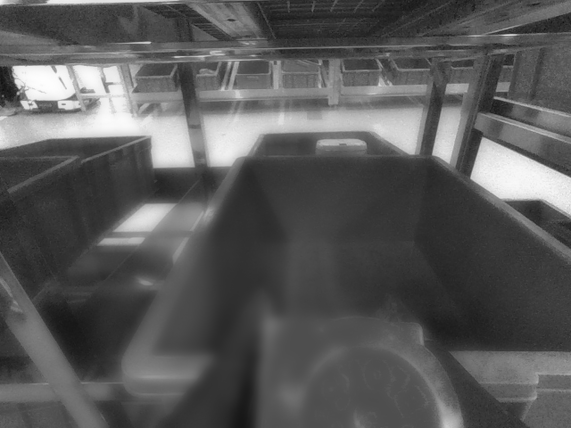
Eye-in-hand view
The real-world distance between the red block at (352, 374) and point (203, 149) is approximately 40.9 in.
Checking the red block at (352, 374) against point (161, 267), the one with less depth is the red block at (352, 374).
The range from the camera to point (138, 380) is 7.9 in.
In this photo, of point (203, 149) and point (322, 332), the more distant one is point (203, 149).
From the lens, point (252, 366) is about 2.8 in away.
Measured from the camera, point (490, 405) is 2.4 in away.
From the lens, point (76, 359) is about 16.1 in away.
